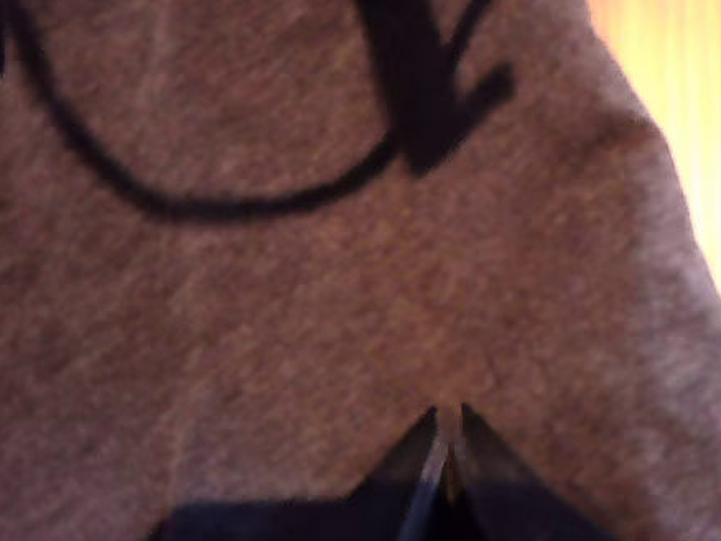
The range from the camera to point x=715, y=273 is 0.14 m.
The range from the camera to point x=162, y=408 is 0.14 m.
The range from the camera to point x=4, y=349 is 0.14 m.
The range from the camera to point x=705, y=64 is 0.15 m.
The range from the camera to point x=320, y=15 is 0.14 m.
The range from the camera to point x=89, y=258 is 0.14 m.
